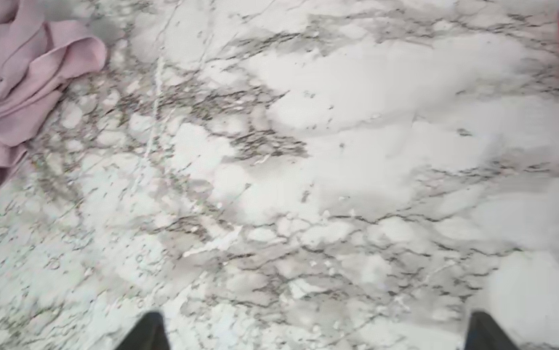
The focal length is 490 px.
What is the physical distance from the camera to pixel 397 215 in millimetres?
320

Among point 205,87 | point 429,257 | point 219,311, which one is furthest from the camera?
point 205,87

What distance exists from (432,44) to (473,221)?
4.96 inches

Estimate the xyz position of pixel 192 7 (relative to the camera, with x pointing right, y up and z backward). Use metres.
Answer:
(-0.087, 0.157, -0.476)

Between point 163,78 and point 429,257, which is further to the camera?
point 163,78

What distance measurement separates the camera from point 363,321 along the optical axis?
1.016 feet

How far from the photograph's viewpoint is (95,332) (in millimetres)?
390

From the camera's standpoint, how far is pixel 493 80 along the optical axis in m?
0.319

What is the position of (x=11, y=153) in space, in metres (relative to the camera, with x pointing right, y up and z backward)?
(-0.251, 0.023, -0.490)

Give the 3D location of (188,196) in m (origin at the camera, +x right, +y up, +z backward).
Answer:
(-0.069, -0.012, -0.396)

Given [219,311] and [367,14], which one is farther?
[367,14]

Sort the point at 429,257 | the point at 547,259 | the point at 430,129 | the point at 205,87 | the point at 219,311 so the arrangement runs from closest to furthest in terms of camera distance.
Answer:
the point at 547,259, the point at 429,257, the point at 430,129, the point at 219,311, the point at 205,87

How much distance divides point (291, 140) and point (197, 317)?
128 millimetres

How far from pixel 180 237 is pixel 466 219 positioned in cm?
20.5

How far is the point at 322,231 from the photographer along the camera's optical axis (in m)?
0.339

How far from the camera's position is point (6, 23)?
49.5cm

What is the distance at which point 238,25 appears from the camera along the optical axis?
1.439 ft

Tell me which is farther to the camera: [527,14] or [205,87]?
[205,87]

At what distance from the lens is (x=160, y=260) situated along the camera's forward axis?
0.387 metres

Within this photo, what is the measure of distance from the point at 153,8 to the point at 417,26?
28.3 cm

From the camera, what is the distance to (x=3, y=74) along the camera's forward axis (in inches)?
18.31

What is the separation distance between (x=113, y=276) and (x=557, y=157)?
0.321 meters

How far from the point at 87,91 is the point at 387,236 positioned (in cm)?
33.2
